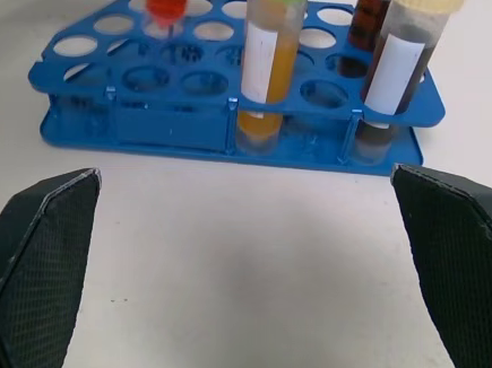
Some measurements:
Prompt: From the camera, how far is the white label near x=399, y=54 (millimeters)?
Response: From the lens, the white label near x=399, y=54 is about 218 millimeters away.

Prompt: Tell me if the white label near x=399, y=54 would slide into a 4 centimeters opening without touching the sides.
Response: yes

